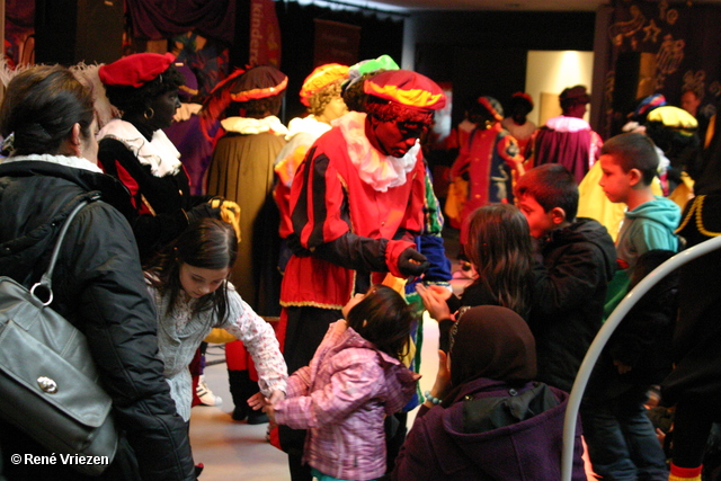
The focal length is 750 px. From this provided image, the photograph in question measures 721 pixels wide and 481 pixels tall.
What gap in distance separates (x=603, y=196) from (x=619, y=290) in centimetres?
140

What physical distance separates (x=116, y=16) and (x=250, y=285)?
1426 mm

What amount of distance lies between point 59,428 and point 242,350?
6.93 feet

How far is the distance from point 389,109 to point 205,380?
2.30 metres

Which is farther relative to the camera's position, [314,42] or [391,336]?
[314,42]

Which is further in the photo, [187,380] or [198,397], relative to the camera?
[198,397]

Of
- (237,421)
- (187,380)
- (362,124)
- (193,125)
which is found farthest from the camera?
(193,125)

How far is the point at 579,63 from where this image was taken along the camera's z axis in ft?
34.3

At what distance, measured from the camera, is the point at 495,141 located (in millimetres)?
6812

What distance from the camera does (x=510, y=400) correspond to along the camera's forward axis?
1.64 m

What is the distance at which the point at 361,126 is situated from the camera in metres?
2.46

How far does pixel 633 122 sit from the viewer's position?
5.45 meters

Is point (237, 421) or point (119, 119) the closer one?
point (119, 119)

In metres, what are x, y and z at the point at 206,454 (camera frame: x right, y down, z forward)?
(-0.64, 0.90, 3.16)

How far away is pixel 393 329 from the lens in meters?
2.16

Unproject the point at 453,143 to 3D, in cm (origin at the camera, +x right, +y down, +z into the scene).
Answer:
(104, -108, 842)

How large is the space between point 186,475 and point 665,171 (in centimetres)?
384

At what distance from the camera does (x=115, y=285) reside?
4.52ft

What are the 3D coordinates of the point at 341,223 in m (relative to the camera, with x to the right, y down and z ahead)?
(-0.06, -0.05, 2.31)

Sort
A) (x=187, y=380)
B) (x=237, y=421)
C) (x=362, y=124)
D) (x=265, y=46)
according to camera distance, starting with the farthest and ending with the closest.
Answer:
(x=265, y=46) → (x=237, y=421) → (x=362, y=124) → (x=187, y=380)

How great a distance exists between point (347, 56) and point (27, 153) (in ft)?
25.9

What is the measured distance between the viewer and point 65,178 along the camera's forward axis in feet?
4.76

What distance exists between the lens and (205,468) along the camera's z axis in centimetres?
302
